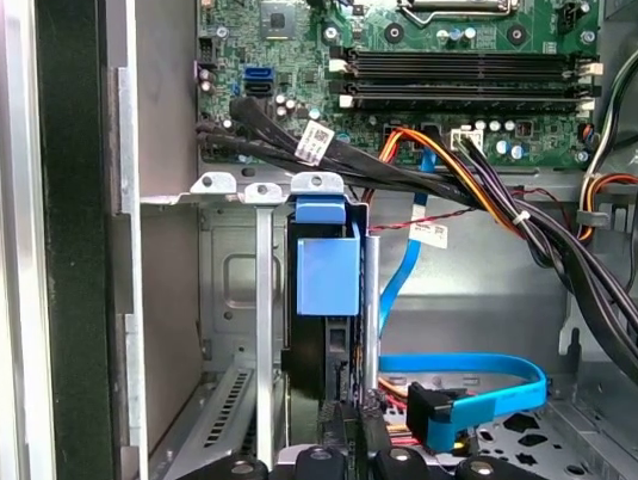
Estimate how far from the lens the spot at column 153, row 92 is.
The spot at column 153, row 92 sits about 221 millimeters away.
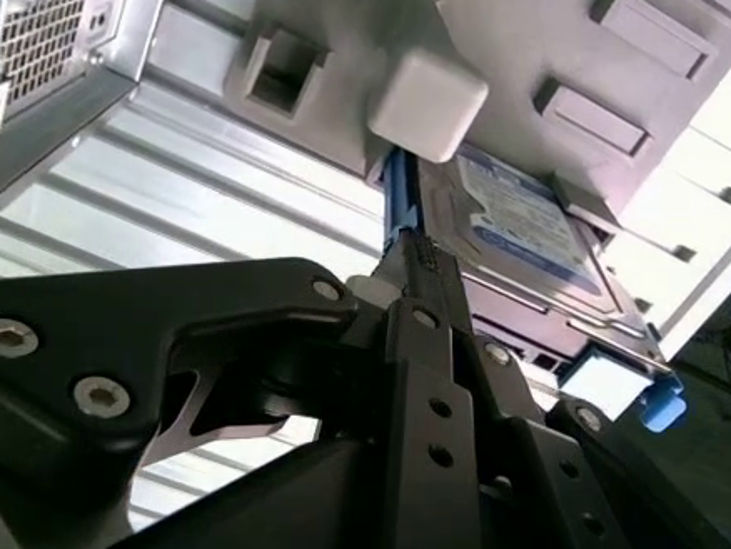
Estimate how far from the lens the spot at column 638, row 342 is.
The spot at column 638, row 342 sits about 234 millimeters away.
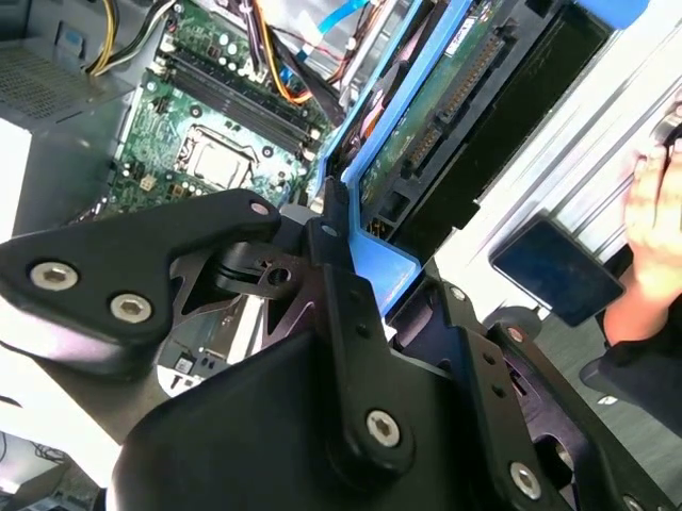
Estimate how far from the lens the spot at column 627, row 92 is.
The spot at column 627, row 92 sits about 392 millimeters away.
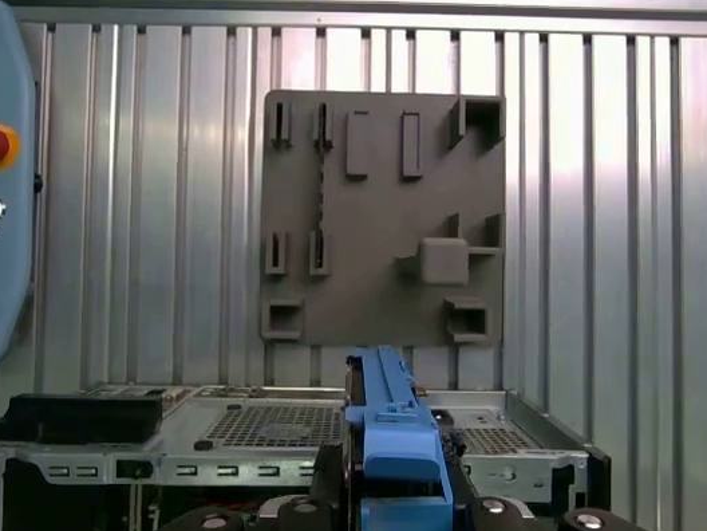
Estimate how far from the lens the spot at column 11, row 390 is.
The spot at column 11, row 390 sits about 449 millimeters away.
